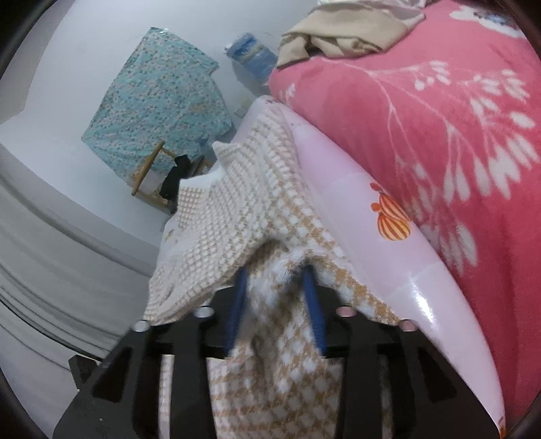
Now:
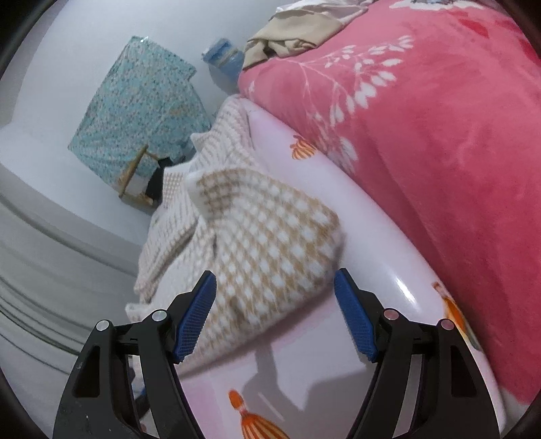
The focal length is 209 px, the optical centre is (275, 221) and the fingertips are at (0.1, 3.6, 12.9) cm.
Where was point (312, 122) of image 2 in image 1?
[406, 174]
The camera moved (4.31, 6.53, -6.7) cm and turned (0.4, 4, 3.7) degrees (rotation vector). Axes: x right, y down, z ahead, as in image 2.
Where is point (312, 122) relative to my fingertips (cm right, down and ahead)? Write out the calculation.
Same point in image 1: (406, 174)
Lens distortion: too large to triangulate
Depth by eye ≈ 19.7 cm
Right of the camera ≈ 3.9 cm
Down from the camera ≈ -10.3 cm
From the fingertips = (right, down, depth) - fingertips = (3.9, -10.3, 19.7) - (0.1, 3.6, 12.9) = (3.8, -13.9, 6.8) cm
Between the fingers? no
